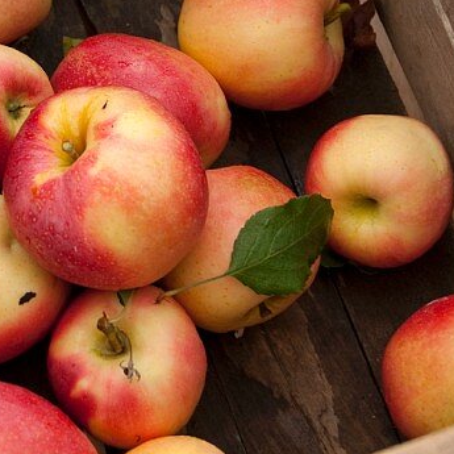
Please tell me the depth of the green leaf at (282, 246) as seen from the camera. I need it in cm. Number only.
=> 84.3
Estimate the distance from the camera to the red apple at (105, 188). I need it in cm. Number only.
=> 79.8
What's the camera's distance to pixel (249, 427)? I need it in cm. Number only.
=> 87.5
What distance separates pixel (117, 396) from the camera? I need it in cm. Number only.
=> 82.2
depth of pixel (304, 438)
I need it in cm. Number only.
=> 87.6
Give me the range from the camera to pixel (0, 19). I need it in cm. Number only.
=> 92.1
